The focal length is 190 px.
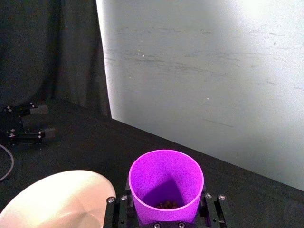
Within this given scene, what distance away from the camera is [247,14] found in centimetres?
56.2

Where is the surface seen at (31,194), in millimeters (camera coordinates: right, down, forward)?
(-166, 111, 256)

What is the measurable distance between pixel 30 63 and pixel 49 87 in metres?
0.128

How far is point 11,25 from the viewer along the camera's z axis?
2.283ft

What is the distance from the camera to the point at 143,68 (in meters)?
0.868

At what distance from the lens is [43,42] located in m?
0.777

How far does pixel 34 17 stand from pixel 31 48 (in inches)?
4.70

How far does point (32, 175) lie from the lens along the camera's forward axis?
397 mm

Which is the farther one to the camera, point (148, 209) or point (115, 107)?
point (115, 107)

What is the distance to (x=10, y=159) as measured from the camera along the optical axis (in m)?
0.441

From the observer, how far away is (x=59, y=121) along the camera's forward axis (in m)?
0.626

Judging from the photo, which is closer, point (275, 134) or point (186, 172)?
point (186, 172)

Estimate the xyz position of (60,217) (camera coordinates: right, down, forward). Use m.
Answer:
(-0.139, 0.156, 0.281)

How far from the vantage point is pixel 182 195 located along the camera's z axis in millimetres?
165

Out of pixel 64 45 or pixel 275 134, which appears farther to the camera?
pixel 64 45

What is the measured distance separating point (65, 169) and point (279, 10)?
69.3cm

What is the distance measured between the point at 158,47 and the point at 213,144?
0.467 meters
